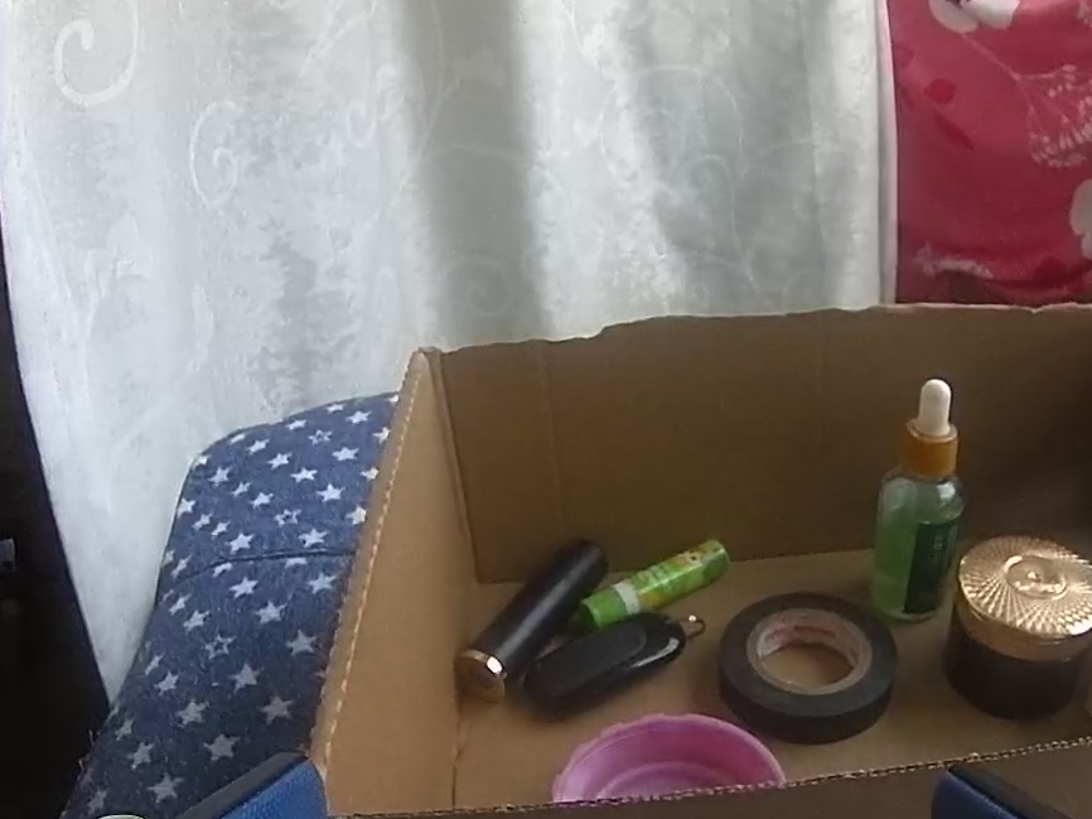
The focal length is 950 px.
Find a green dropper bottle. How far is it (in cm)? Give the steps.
Position in the image: (916, 542)
Edges: (879, 495), (962, 503)
Apparent span = sqrt((962 - 879)^2 + (503 - 495)^2) = 83 px
Actual span: about 3.2 cm
Distance = focal length * actual span / apparent span = 950 * 3.2 / 83 = 36.6 cm
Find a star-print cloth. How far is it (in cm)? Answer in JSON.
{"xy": [222, 684], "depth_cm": 36.0}
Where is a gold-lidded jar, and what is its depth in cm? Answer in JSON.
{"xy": [1028, 616], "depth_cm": 30.2}
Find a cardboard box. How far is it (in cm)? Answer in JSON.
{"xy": [754, 434], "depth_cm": 36.9}
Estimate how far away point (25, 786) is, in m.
0.901
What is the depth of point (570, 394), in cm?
35.7
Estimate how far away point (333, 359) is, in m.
0.629
